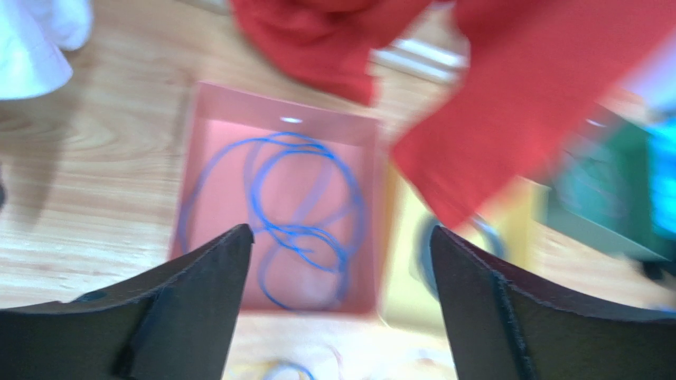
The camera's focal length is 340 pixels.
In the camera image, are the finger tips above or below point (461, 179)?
below
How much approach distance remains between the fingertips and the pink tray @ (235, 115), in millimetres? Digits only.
207
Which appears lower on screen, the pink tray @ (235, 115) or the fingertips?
the fingertips
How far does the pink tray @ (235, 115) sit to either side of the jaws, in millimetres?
left by 112
